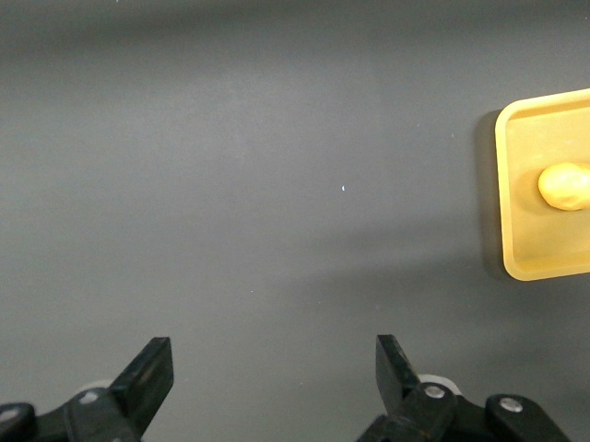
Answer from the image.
[request] At what distance from the camera does the spot at (259, 166) appear (mm)?
[reply] 542 millimeters.
[request] At what distance from the camera does the spot at (345, 333) appear (mm)?
[reply] 585 millimeters.
[request] At what distance from the camera does the spot at (485, 203) appear (mm)?
[reply] 542 millimeters.
[request] At what distance from the camera does the spot at (262, 149) appear (mm)?
[reply] 537 millimeters.
[request] At what distance from the camera does the spot at (33, 199) appear (mm)?
[reply] 558 millimeters.
[request] At what distance from the camera does the spot at (166, 420) appear (mm)?
[reply] 622 millimeters.
